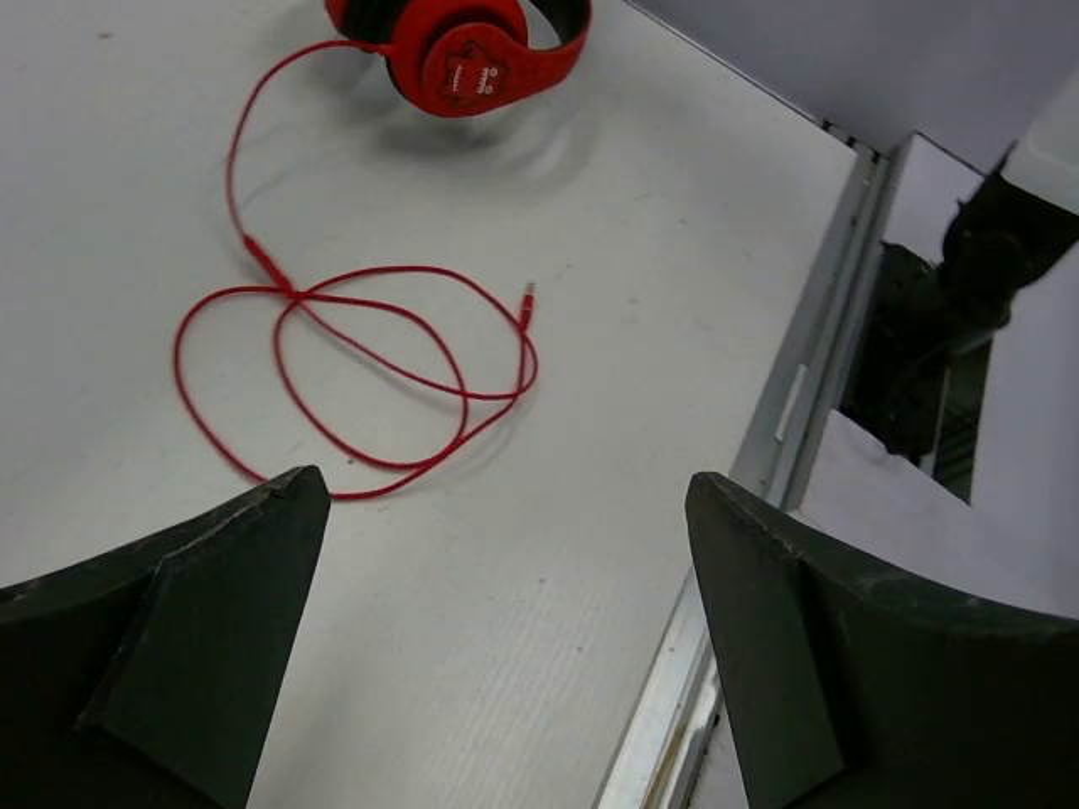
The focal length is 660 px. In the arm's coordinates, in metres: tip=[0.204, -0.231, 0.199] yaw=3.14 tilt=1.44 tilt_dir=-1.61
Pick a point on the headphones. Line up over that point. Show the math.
Headphones: pixel (462, 59)
Where the gripper would land: (401, 650)
Offset right in the picture ~ -0.009 m (as if seen from straight overhead; perspective puts the point's pixel right of the landing spot)
Offset up in the picture ~ 0.322 m
Picture right, in the arm's axes = (cos(yaw), sin(yaw)) = (cos(3.14), sin(3.14)) = (-1.000, 0.002)
Picture up, in the arm's axes = (-sin(yaw), cos(yaw)) = (-0.002, -1.000)
Move = offset right * picture right + offset up * picture up = -0.009 * (-1.000, 0.002) + 0.322 * (-0.002, -1.000) = (0.008, -0.322) m
Goal = tip + move = (0.204, -0.231) + (0.008, -0.322) = (0.212, -0.553) m
Distance to move = sqrt(0.008**2 + (-0.322)**2) = 0.322 m
Lined up before the move (within 0.02 m)? 0.322 >= 0.02, so no
